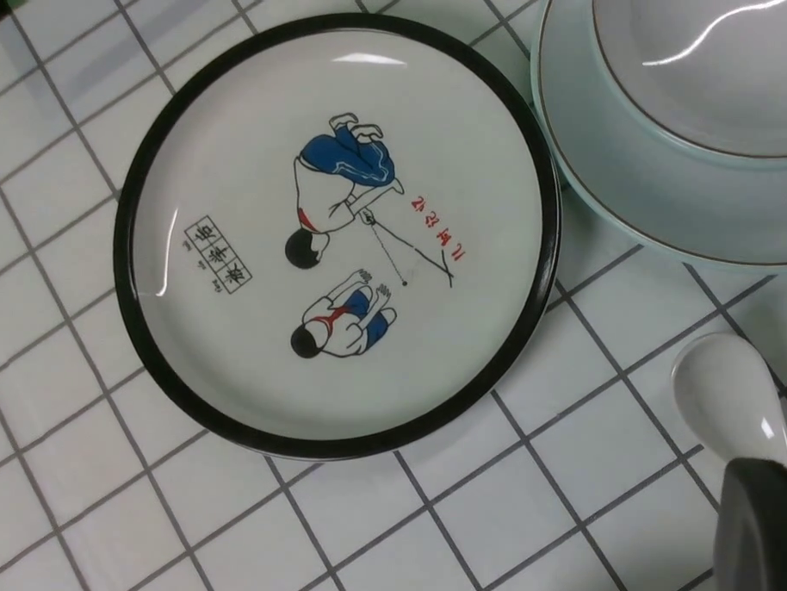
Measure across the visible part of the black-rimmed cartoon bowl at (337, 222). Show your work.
Actual size ≈ 18.6 cm
Edges: (114, 237), (559, 237)
Apparent size = 559 - 114 = 445 px
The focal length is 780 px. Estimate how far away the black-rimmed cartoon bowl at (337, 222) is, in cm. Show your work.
Depth = focal length × actual size / apparent size = 780 × 18.6 / 445 = 32.6 cm
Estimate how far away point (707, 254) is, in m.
0.296
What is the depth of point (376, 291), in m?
0.326
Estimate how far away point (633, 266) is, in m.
0.319
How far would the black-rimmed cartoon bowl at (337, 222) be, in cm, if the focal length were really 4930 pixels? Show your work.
Depth = focal length × actual size / apparent size = 4930 × 18.6 / 445 = 206.1 cm
